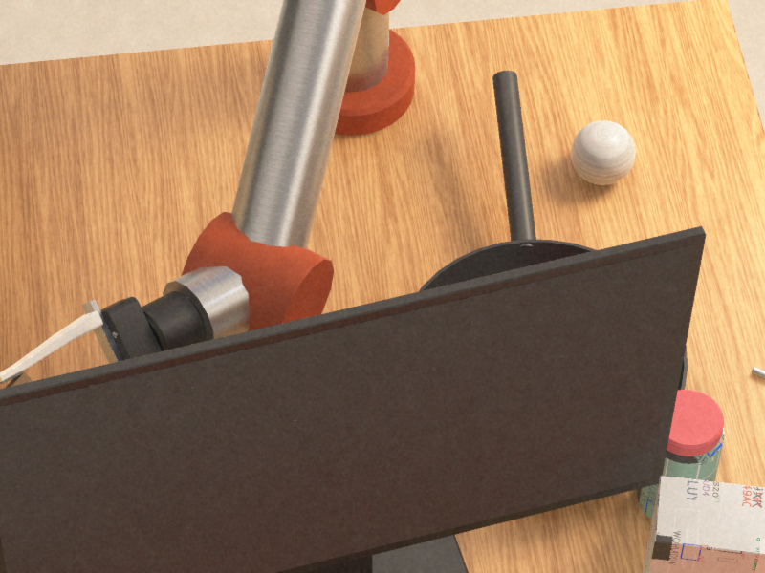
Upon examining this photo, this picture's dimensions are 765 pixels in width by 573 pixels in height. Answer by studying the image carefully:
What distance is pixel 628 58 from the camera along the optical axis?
2.52 meters

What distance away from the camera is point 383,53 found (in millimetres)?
2431

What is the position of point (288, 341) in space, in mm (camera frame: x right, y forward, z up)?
(-63, 1831, -36)

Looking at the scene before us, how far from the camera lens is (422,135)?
2465 mm

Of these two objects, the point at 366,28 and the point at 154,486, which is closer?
the point at 154,486

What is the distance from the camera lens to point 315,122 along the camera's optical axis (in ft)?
7.32

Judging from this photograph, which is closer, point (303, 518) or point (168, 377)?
point (168, 377)

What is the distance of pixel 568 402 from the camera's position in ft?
6.55

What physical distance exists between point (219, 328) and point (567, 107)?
1.531 feet

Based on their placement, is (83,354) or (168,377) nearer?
(168,377)

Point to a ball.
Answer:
(602,153)

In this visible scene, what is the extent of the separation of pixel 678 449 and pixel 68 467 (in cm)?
51.4

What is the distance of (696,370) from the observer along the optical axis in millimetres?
2318

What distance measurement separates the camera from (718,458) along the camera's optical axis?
2166 mm

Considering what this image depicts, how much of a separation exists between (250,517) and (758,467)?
0.49 metres

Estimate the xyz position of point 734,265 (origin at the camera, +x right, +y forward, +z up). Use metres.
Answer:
(0.305, 2.384, 0.018)

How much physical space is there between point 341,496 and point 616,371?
0.22 metres

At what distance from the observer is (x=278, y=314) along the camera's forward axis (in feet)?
7.18
